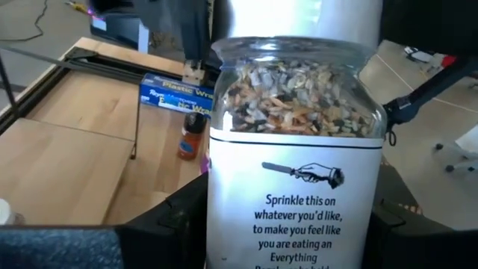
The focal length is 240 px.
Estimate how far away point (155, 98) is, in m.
0.62
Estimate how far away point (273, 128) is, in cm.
5.5
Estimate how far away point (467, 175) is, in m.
2.62
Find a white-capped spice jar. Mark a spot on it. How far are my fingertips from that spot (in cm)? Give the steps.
Where the fingertips would meet: at (263, 178), depth ≈ 11.0 cm
White-capped spice jar: at (295, 164), depth ≈ 5.5 cm
Ahead = object depth - fingertip depth = 5.5 - 11.0 = -5.5 cm
Right of the fingertips ≈ 0.2 cm
Down from the fingertips ≈ -1.3 cm
Distance = sqrt(ahead^2 + right^2 + down^2) = sqrt((-5.5)^2 + 0.2^2 + (-1.3)^2) = 5.7 cm
